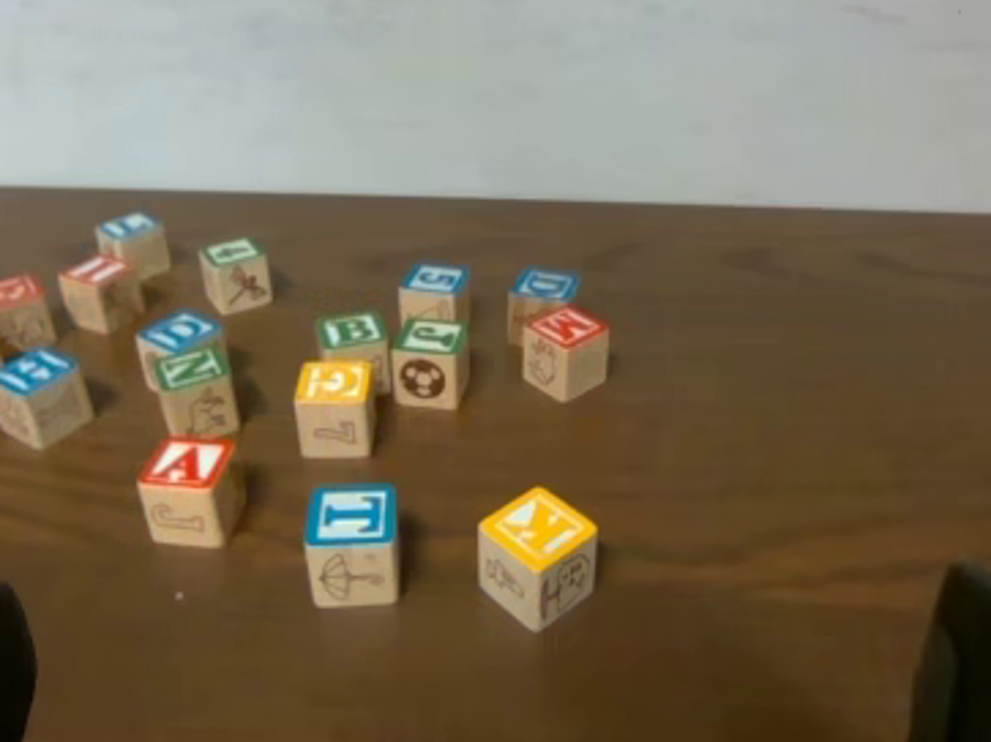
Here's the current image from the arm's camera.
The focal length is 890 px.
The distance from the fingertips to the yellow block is 20.1 cm.
